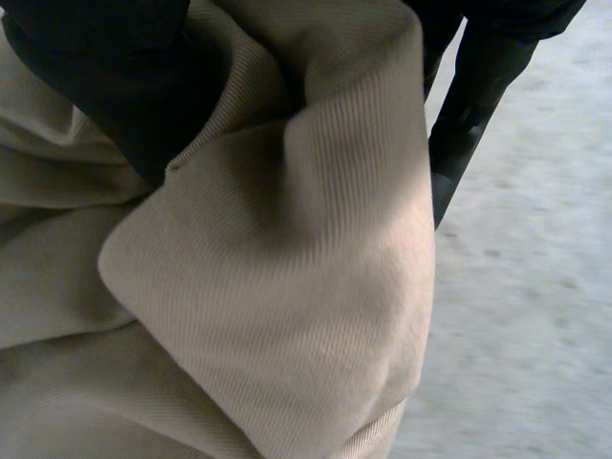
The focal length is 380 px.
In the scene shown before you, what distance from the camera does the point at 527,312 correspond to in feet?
1.66

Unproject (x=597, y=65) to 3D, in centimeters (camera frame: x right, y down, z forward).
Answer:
(50.0, -27.3, 63.4)

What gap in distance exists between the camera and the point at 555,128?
0.60 metres

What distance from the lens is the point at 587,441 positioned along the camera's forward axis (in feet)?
1.50

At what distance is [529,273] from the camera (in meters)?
0.52

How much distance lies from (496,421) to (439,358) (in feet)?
0.32

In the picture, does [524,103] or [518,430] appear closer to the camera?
[518,430]

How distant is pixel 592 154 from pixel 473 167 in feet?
0.62

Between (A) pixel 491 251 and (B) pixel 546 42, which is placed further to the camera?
(B) pixel 546 42

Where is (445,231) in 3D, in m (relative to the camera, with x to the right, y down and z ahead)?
(0.207, 0.008, 0.546)

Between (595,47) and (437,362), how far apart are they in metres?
0.61

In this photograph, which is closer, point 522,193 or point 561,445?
point 561,445

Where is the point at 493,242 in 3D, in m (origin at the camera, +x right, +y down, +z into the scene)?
(0.274, 0.023, 0.539)

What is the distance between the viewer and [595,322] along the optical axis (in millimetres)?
500

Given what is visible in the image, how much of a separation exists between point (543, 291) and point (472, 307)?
0.339ft

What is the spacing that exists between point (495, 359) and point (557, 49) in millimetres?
540

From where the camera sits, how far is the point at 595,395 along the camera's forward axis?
47.2 centimetres

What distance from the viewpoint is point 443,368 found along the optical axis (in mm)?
486

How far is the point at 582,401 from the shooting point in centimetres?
47.0

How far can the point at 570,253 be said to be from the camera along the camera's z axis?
0.53 m

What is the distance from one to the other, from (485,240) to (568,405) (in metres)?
0.23
